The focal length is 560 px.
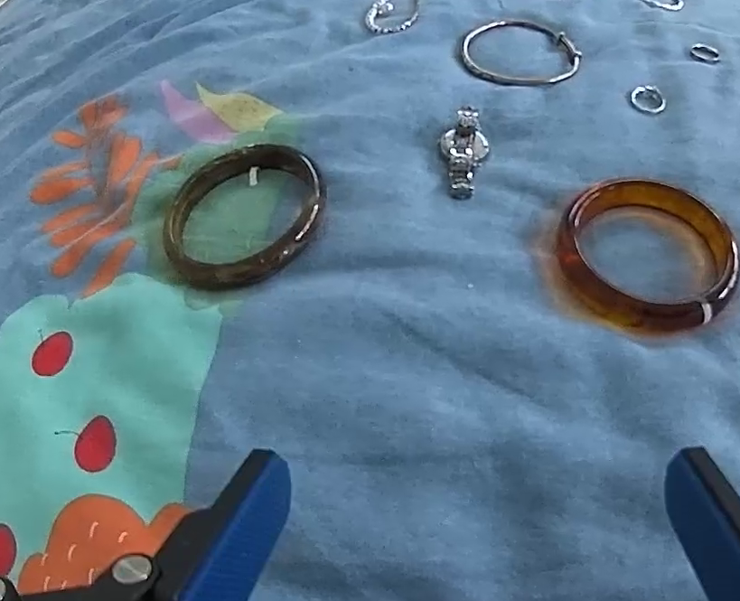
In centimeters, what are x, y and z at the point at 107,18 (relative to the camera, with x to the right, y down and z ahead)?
(-23.7, -23.4, 39.4)

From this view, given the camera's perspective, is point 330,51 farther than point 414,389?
Yes

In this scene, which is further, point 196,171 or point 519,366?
point 196,171

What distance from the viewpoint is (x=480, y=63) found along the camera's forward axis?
0.933 feet

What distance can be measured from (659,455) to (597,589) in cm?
4.8

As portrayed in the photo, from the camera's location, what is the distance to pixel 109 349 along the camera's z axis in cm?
20.7

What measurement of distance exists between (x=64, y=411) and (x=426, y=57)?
25.2 cm

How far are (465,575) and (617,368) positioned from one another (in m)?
0.085

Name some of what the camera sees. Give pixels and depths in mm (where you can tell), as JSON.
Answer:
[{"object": "blue bedspread", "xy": [487, 418], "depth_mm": 169}, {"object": "amber bangle", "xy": [647, 256]}, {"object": "dark green bangle", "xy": [245, 215]}, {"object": "thin silver hoop", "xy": [520, 52]}, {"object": "silver watch", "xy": [462, 149], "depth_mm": 243}]

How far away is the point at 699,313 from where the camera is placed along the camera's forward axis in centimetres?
17.9

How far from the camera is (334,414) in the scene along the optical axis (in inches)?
6.94

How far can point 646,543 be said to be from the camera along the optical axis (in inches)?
5.45

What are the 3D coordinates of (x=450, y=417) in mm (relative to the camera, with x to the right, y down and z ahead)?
(25, 37, 171)

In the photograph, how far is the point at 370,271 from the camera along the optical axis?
0.687 ft

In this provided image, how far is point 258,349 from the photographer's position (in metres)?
0.195

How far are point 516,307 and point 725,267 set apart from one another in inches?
3.54

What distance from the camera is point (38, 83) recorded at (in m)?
0.354

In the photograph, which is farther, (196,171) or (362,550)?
(196,171)
